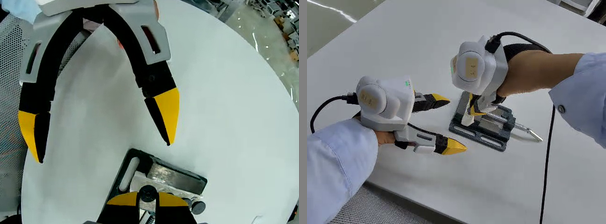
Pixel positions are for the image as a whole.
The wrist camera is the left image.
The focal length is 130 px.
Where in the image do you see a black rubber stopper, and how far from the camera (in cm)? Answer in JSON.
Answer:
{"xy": [148, 193], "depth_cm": 10.2}

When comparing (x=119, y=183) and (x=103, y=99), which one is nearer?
(x=119, y=183)

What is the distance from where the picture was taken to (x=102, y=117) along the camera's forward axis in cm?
18.1

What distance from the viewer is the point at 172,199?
0.08 meters

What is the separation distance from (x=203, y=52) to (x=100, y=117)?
0.736ft

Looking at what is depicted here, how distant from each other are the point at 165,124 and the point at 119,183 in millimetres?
122

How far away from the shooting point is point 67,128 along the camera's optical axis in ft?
0.56

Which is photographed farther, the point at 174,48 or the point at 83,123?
the point at 174,48

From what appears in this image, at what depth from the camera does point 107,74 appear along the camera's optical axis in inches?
7.62

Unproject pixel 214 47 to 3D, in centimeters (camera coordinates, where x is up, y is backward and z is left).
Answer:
(14.5, -23.5, -13.8)

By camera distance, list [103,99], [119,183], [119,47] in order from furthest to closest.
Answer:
[119,47]
[103,99]
[119,183]

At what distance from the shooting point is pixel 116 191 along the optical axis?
16.0 cm

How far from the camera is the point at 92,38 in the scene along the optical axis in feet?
0.67

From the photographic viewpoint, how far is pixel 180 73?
21.0cm

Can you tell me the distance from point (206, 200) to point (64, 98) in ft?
0.98

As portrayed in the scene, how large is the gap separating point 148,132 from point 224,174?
6.38 inches

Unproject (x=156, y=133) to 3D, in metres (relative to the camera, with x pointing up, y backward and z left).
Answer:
(-0.032, -0.186, -0.010)

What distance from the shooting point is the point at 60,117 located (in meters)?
0.17
